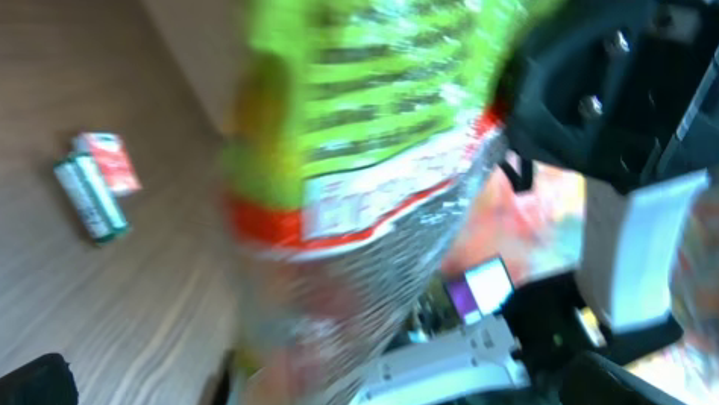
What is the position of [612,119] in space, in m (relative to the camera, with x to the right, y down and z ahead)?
(0.092, -0.030, 0.187)

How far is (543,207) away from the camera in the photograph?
249.2cm

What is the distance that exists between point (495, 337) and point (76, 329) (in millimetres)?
387

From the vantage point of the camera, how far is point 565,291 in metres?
0.463

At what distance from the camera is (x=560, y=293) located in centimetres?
46.5

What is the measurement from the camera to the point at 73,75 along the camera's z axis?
1.897 feet

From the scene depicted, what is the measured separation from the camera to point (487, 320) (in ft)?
1.574

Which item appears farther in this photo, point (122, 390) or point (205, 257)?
point (205, 257)

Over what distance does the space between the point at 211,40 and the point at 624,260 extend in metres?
0.764

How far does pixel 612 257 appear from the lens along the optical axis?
1.252 ft

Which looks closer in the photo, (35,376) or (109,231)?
(35,376)

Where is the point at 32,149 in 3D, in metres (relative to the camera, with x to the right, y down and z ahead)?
(-0.328, -0.053, 0.466)

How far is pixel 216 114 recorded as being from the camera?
934mm

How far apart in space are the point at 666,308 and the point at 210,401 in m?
0.484

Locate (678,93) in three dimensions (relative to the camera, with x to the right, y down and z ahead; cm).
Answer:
(11.3, -3.9, 18.3)

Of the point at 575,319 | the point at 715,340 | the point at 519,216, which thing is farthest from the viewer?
the point at 715,340

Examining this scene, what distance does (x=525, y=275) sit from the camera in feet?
8.330

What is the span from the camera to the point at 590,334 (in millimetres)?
433

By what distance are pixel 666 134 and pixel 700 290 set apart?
3001mm

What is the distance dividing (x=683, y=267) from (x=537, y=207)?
85.6 centimetres

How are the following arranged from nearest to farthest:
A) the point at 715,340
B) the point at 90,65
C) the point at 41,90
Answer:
the point at 41,90, the point at 90,65, the point at 715,340

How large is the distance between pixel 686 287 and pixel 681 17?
2983 mm

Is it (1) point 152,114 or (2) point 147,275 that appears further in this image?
(1) point 152,114
